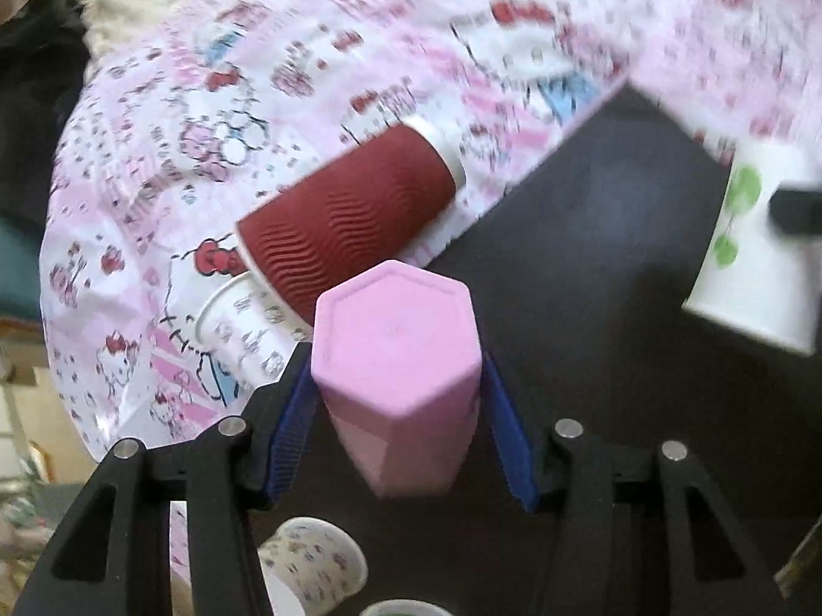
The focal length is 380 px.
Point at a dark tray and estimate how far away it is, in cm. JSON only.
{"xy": [611, 247], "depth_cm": 21.3}
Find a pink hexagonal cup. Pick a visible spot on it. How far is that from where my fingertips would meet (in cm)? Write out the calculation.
Where the fingertips would meet: at (398, 358), depth ≈ 13.1 cm
Pink hexagonal cup: at (397, 357), depth ≈ 10.3 cm
Forward = object depth − fingertip depth = 10.3 − 13.1 = -2.8 cm
Right of the fingertips ≈ 0.0 cm
Down from the fingertips ≈ -0.8 cm
Straight-line distance = √(forward² + right² + down²) = √((-2.8)² + 0.0² + (-0.8)²) = 2.9 cm
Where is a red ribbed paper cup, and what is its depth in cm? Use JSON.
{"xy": [348, 217], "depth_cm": 19.7}
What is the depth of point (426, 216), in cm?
22.2
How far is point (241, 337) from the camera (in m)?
0.192
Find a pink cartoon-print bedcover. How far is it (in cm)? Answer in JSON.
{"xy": [336, 22], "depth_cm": 31.6}
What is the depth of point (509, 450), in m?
0.084
